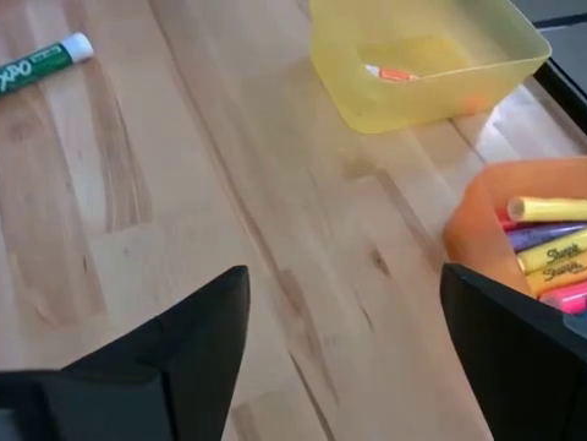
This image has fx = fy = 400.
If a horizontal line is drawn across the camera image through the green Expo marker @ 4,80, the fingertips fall below it.
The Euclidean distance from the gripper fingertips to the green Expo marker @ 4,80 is 0.307 metres.
